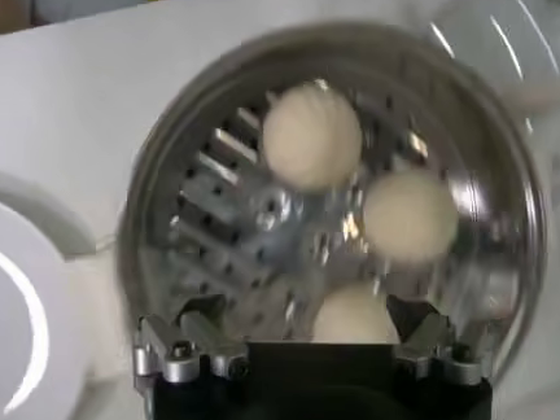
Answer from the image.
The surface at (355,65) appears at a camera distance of 32.6cm.
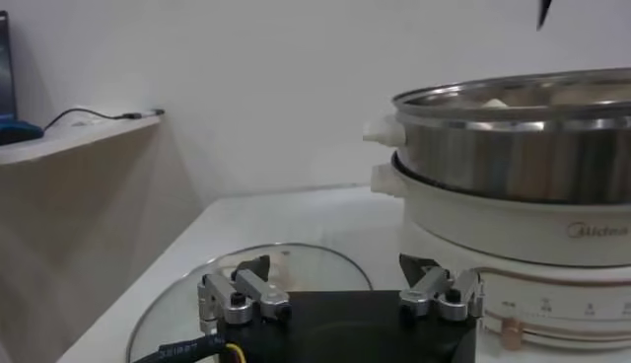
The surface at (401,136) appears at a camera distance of 34.0cm.
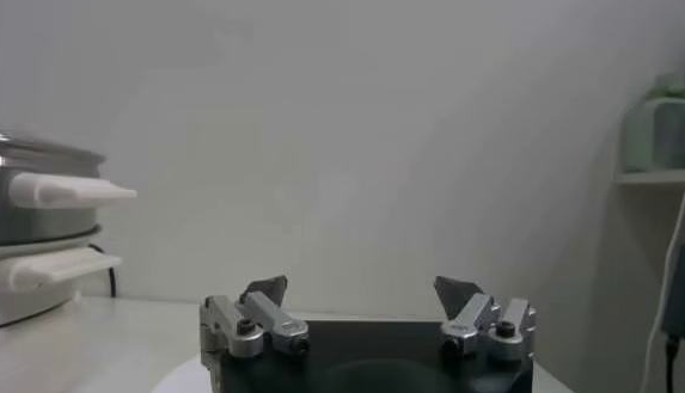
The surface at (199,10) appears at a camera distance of 64.3cm.
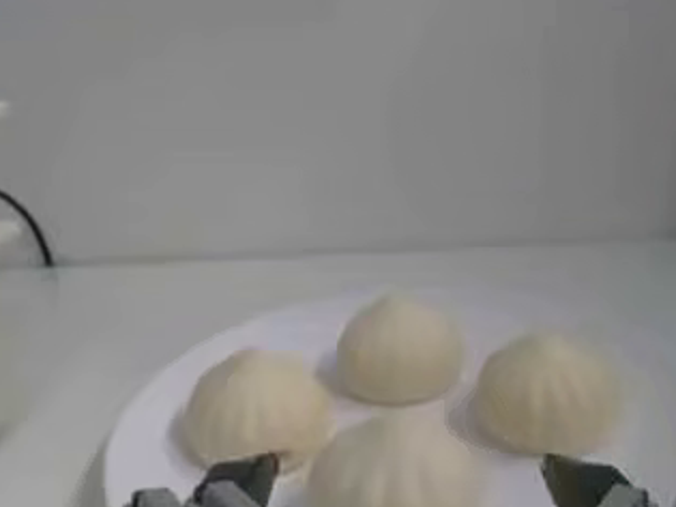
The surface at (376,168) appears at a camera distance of 65.3cm.
